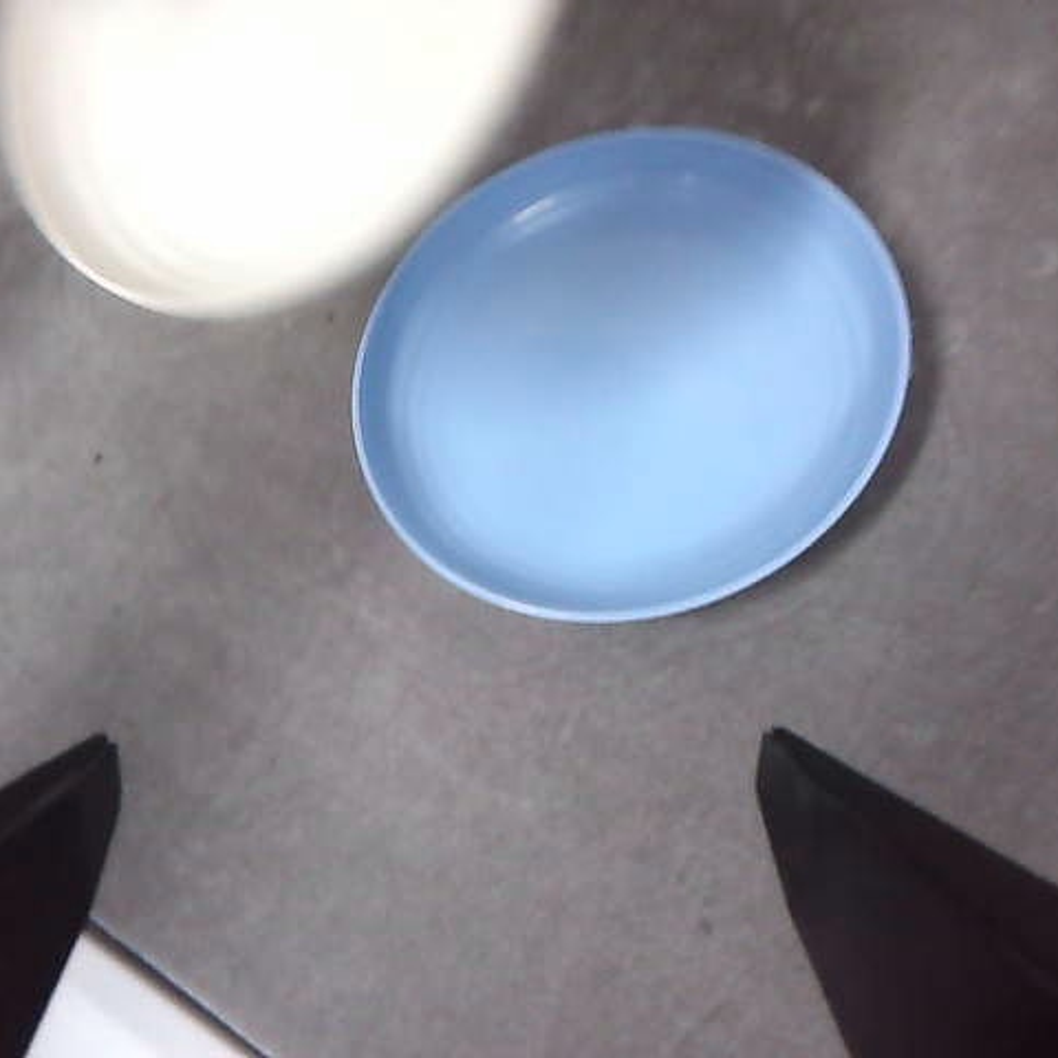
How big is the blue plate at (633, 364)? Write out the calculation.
True size: about 19.8 cm
Edge pixels: (355, 375), (907, 375)
Size in the image = 907 - 355 = 552 px
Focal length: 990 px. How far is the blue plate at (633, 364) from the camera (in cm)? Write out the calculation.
Depth = focal length * true size / size in the image = 990 * 19.8 / 552 = 35.5 cm
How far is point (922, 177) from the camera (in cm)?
38.2
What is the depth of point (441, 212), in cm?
41.4
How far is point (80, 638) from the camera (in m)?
0.416
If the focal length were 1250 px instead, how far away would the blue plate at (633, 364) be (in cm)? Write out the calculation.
Depth = focal length * true size / size in the image = 1250 * 19.8 / 552 = 44.8 cm
